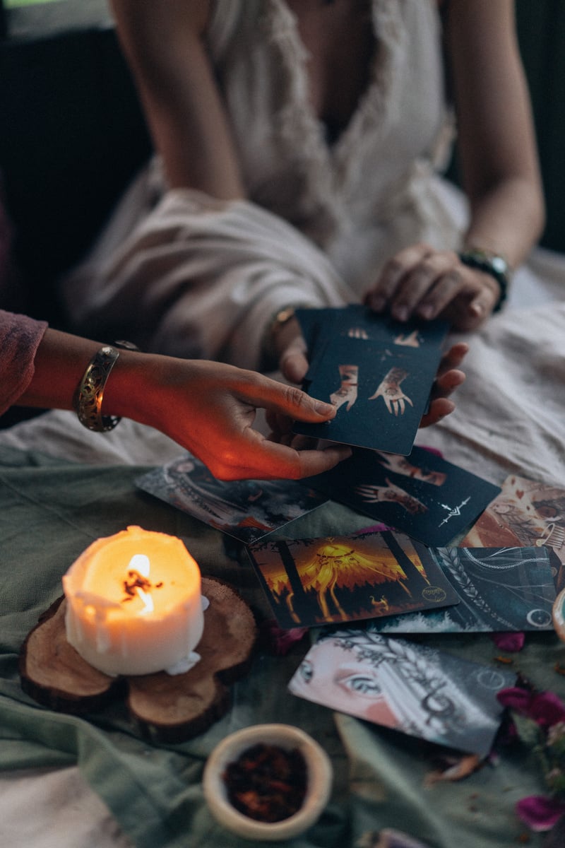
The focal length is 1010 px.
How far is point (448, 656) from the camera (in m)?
0.57
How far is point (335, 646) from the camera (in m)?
0.58
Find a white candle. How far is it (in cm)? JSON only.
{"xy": [134, 603], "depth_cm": 54.6}
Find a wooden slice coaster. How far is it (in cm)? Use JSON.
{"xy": [147, 691], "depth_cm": 54.7}
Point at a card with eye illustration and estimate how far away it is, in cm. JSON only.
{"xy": [405, 687], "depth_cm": 55.5}
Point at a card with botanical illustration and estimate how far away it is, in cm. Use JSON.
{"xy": [486, 593], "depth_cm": 61.3}
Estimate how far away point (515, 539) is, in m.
0.67
